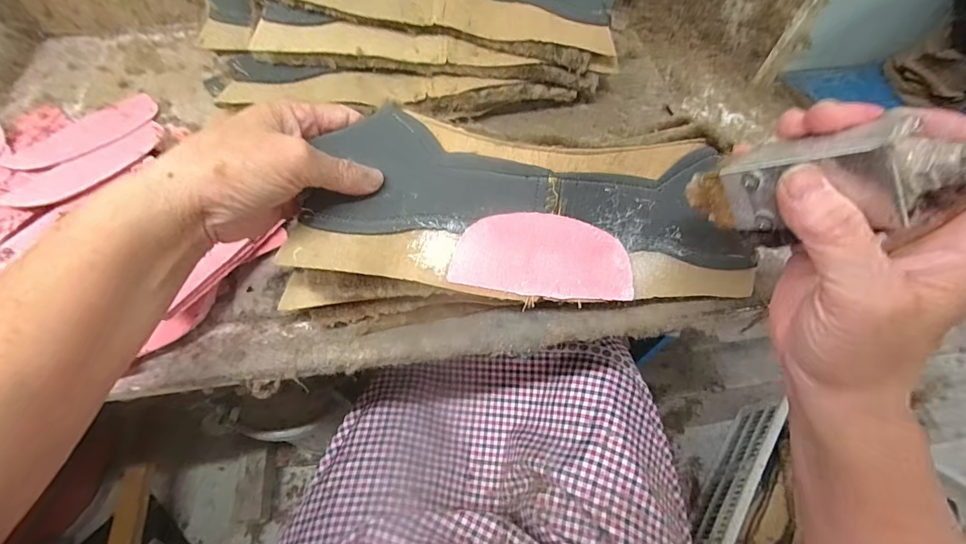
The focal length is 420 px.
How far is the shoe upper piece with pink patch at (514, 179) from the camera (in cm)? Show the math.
Opposite edges: (303, 203), (756, 251)
Actual size ≈ 33.1 cm
Size in pixels = √((756 − 303)² + (251 − 203)²) = 456 px
Distance from the camera = focal length × actual size ÷ size in pixels = 420 × 33.1 ÷ 456 = 30.5 cm
